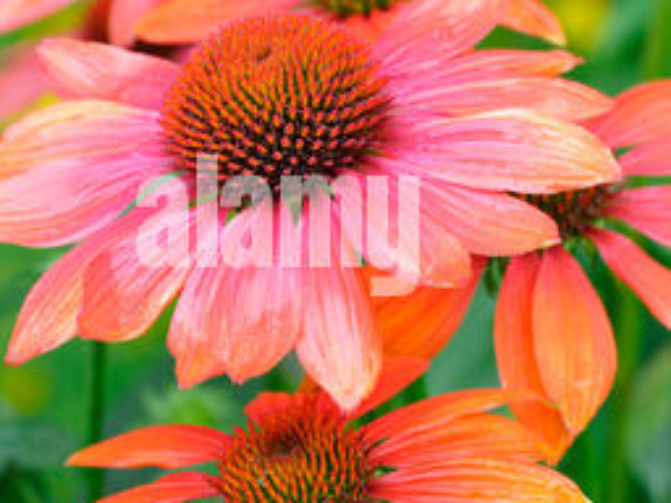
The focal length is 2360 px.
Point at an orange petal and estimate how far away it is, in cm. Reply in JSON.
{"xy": [483, 491], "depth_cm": 33.7}
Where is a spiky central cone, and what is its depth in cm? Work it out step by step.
Position in the image: (276, 100)
Edges: (166, 111), (383, 93)
Size in pixels = √((383 - 166)² + (111 - 93)²) = 218 px
True size ≈ 3.3 cm
Depth = focal length · true size / size in pixels = 2360 · 3.3 / 218 = 35.7 cm
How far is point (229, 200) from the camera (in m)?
0.355
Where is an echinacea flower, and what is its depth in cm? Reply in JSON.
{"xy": [279, 148], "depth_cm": 36.0}
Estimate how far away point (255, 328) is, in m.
0.329
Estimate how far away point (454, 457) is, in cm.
34.4
